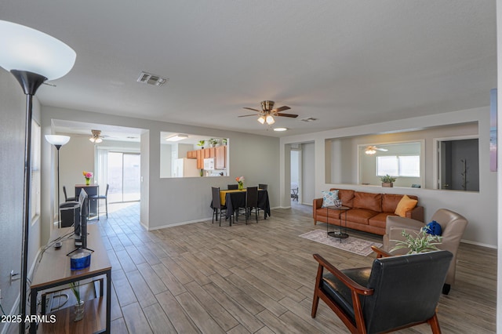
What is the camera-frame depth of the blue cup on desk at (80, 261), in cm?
163.1
